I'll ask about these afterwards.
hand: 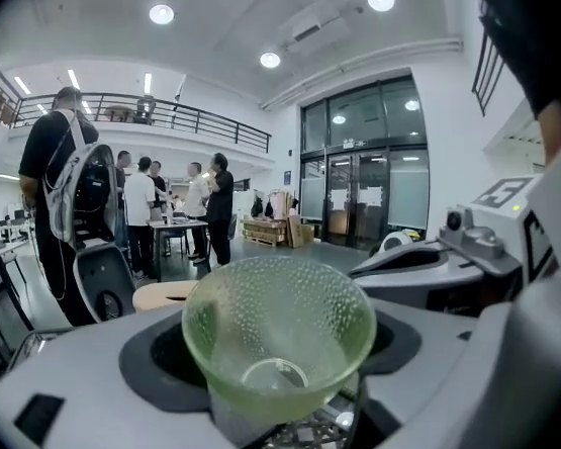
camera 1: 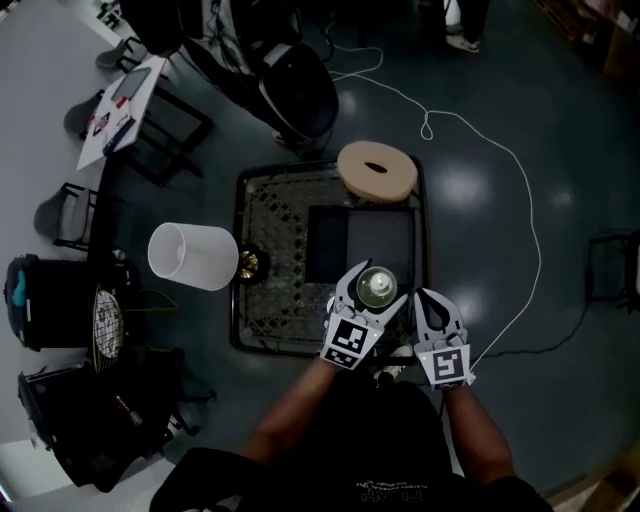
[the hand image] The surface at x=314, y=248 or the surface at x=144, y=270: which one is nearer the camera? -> The surface at x=144, y=270.
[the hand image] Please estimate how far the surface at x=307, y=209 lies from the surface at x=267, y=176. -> 1.96 metres.
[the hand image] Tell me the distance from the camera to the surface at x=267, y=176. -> 5.40 metres.
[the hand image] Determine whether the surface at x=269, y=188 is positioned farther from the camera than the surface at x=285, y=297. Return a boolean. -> True
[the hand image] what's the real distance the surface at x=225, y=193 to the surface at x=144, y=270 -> 1.52 metres.
